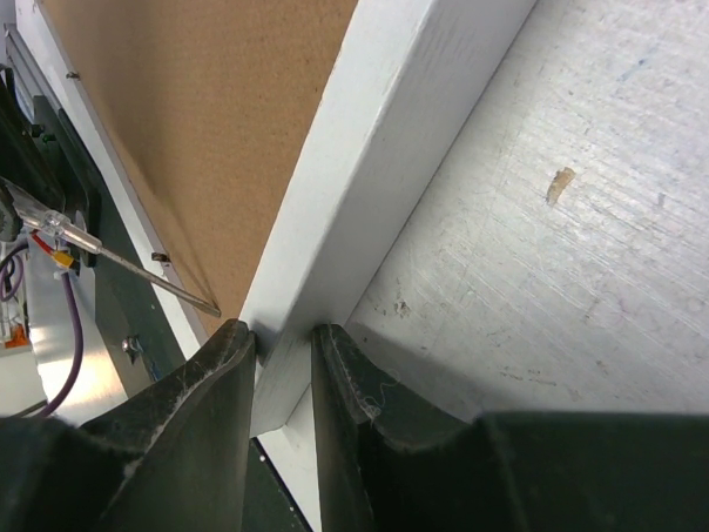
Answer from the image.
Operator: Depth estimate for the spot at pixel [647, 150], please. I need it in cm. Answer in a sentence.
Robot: Looking through the camera, the spot at pixel [647, 150] is about 8.7 cm away.
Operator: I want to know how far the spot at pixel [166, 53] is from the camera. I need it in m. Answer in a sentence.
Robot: Along the camera's viewing axis, the spot at pixel [166, 53] is 0.182 m out.
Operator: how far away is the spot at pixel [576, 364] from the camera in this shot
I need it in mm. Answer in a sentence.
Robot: Relative to the camera, the spot at pixel [576, 364] sits at a depth of 101 mm.
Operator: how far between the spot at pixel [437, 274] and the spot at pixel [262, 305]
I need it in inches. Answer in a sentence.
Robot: As the crow flies, the spot at pixel [437, 274] to the spot at pixel [262, 305] is 1.9 in.
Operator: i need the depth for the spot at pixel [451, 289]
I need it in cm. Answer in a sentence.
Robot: The z-distance from the camera to the spot at pixel [451, 289] is 12.1 cm.
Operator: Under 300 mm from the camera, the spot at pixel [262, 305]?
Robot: Yes
